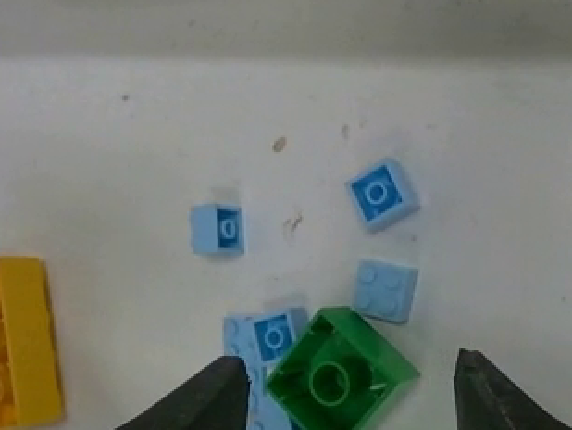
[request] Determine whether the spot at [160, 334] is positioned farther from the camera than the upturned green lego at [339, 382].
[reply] Yes.
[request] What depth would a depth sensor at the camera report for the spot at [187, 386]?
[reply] Approximately 12.8 cm.
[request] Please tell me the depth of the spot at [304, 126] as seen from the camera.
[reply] Approximately 24.4 cm.
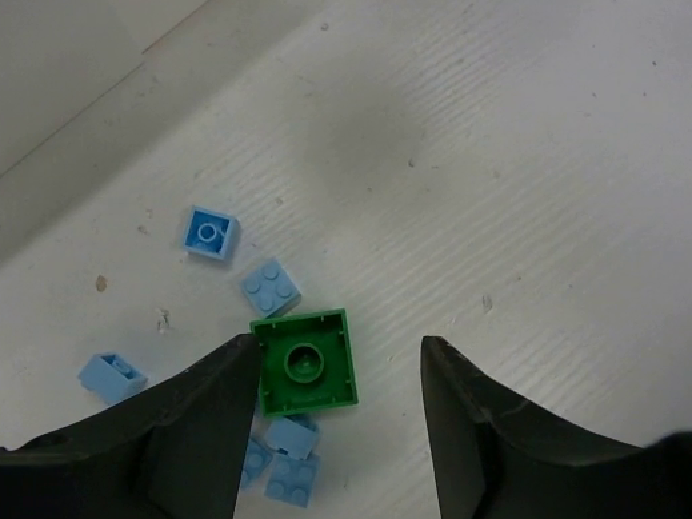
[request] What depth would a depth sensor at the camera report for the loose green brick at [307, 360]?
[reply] Approximately 17.5 cm.
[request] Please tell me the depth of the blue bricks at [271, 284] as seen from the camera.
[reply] Approximately 18.6 cm.
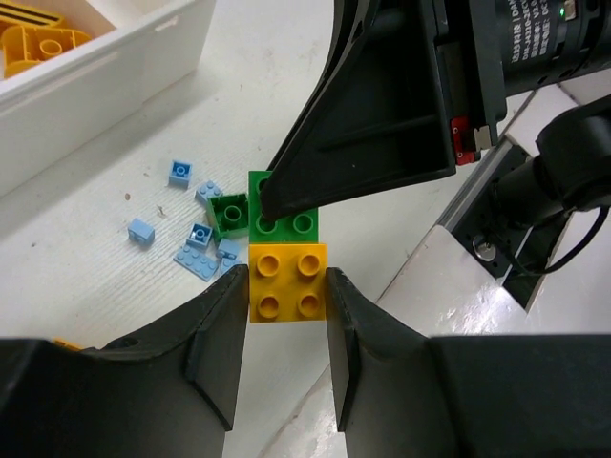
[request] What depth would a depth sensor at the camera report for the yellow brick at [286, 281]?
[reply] Approximately 15.0 cm.
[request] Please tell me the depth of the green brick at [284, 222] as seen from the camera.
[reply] Approximately 16.9 cm.
